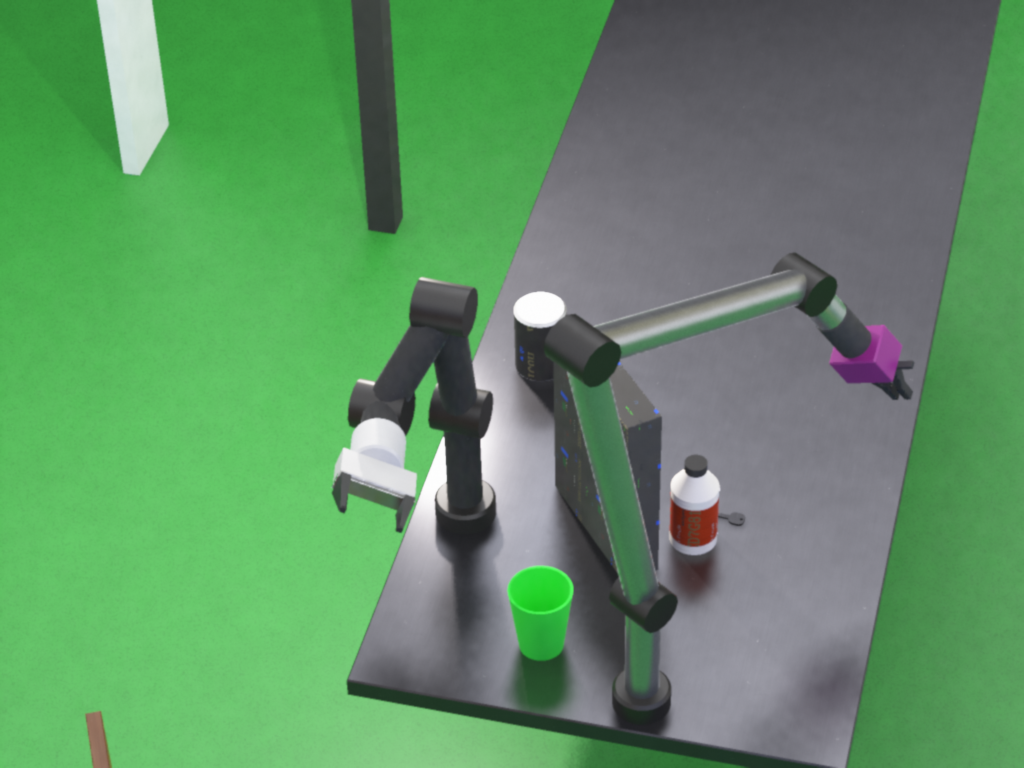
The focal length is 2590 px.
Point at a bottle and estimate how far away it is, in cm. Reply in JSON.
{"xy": [694, 507], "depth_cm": 335.1}
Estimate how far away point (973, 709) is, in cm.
403.0
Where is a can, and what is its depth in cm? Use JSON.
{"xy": [534, 332], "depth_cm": 360.0}
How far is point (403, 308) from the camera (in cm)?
476.6
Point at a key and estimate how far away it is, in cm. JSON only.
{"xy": [733, 518], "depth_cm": 345.4}
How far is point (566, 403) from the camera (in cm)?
336.3
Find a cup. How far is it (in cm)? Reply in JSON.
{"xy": [540, 610], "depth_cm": 330.1}
